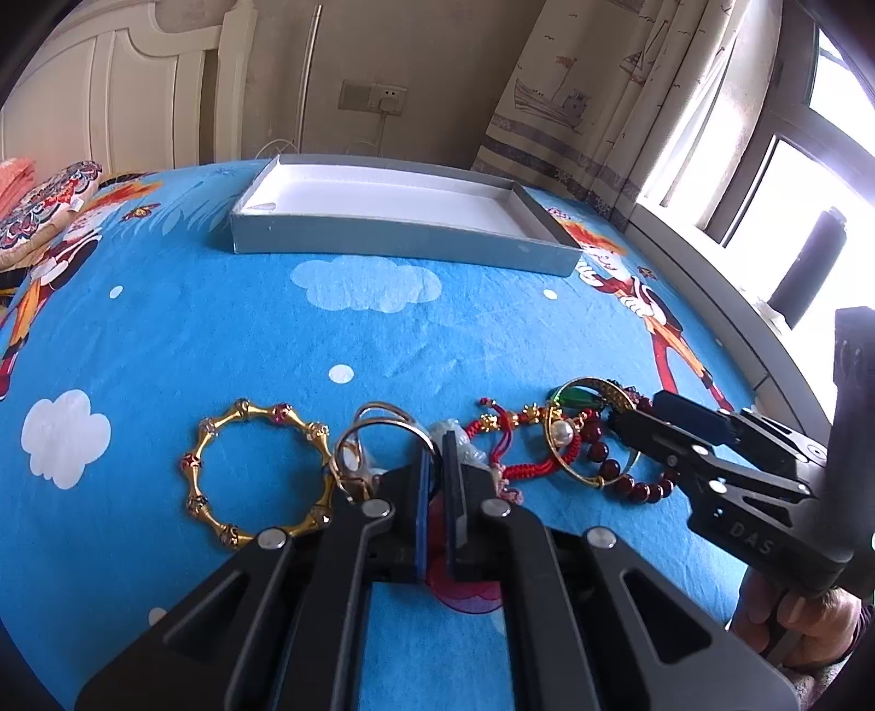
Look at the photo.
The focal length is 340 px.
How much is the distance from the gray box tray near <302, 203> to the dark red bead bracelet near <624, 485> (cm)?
32.9
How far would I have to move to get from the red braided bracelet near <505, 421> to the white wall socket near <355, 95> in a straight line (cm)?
91.4
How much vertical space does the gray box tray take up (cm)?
3.2
